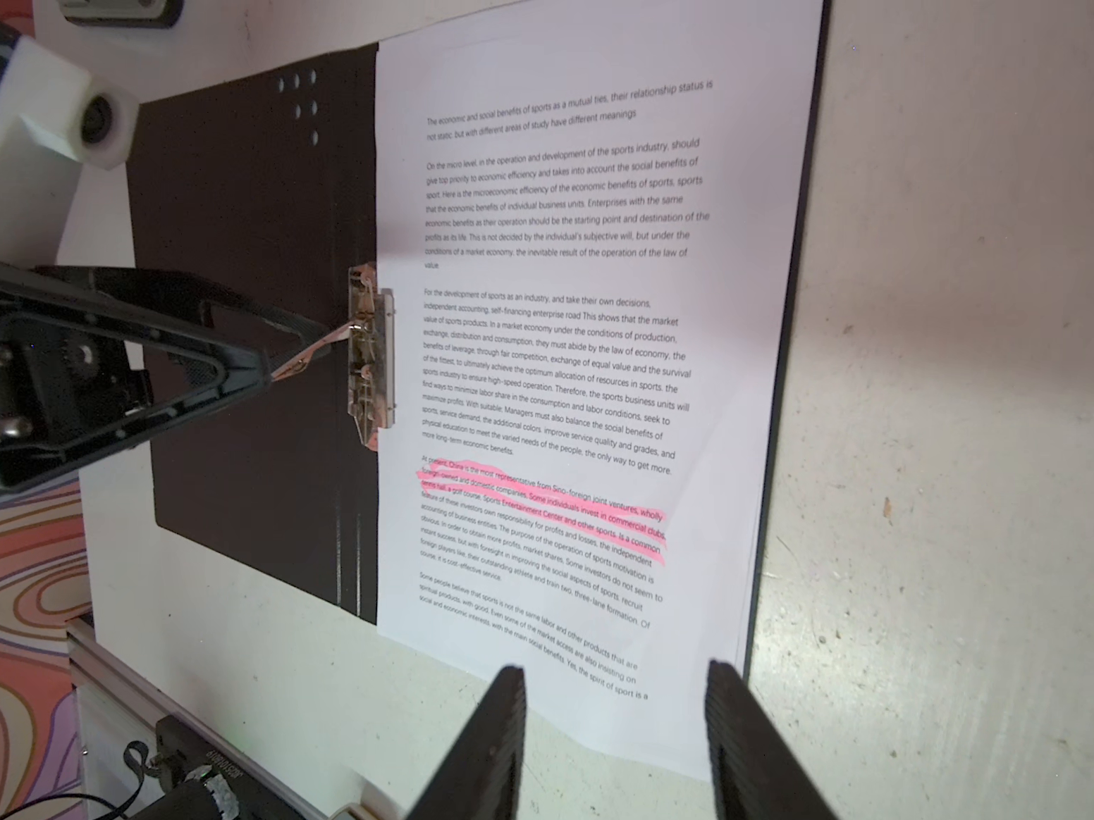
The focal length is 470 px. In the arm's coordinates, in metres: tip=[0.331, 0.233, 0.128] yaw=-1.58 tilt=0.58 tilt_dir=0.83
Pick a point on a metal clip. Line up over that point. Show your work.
Metal clip: at (371, 357)
Where the gripper would land: (725, 527)
Gap right in the image ~ -0.201 m
Gap up in the image ~ 0.069 m
Image right, in the arm's axes = (cos(yaw), sin(yaw)) = (cos(-1.58), sin(-1.58)) = (-0.009, -1.000)
Image up, in the arm's axes = (-sin(yaw), cos(yaw)) = (1.000, -0.009)
Move = gap right * image right + gap up * image up = -0.201 * (-0.009, -1.000) + 0.069 * (1.000, -0.009) = (0.071, 0.200) m
Target = tip + move = (0.331, 0.233) + (0.071, 0.200) = (0.402, 0.433) m
Distance to move = sqrt(0.071**2 + 0.200**2) = 0.212 m
Already lined up (within 0.02 m)? 0.212 >= 0.02, so no
